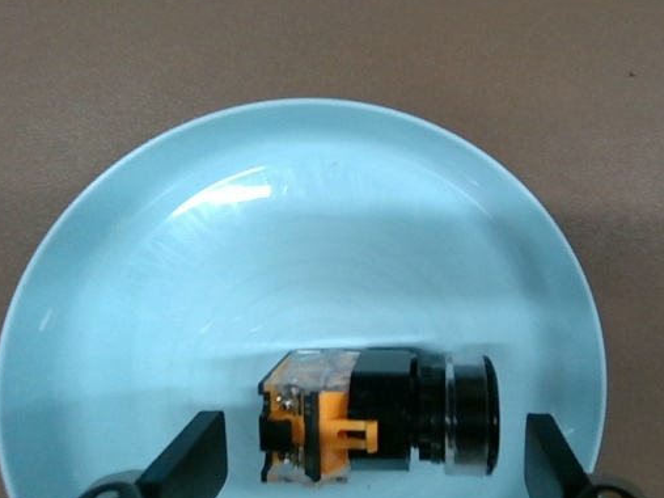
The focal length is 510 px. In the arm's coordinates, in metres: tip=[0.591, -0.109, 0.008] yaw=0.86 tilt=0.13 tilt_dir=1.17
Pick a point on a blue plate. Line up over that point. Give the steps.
Blue plate: pixel (297, 229)
Spot straight below the gripper: (375, 441)
Gap right in the image ≈ -0.024 m
Gap up in the image ≈ 0.069 m
Image right, in the arm's axes = (cos(yaw), sin(yaw)) = (cos(0.86), sin(0.86)) = (0.652, 0.758)
Image up, in the arm's axes = (-sin(yaw), cos(yaw)) = (-0.758, 0.652)
Move = gap right × image right + gap up × image up = -0.024 × (0.652, 0.758) + 0.069 × (-0.758, 0.652) = (-0.068, 0.027) m
New position = tip + move = (0.591, -0.109) + (-0.068, 0.027) = (0.523, -0.082) m
Distance to move = √((-0.068)² + 0.027²) = 0.073 m
Lined up already (within 0.02 m)? 0.073 ≥ 0.02, so no
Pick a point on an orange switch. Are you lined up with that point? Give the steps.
Orange switch: pixel (379, 413)
Spot straight below the gripper: (375, 441)
Gap right in the image ≈ 0.000 m
Gap up in the image ≈ 0.018 m
Image right, in the arm's axes = (cos(yaw), sin(yaw)) = (cos(0.86), sin(0.86)) = (0.652, 0.758)
Image up, in the arm's axes = (-sin(yaw), cos(yaw)) = (-0.758, 0.652)
Move = gap right × image right + gap up × image up = 0.000 × (0.652, 0.758) + 0.018 × (-0.758, 0.652) = (-0.014, 0.012) m
New position = tip + move = (0.591, -0.109) + (-0.014, 0.012) = (0.577, -0.097) m
Distance to move = √((-0.014)² + 0.012²) = 0.018 m
Lined up (within 0.02 m)? 0.018 < 0.02, so yes
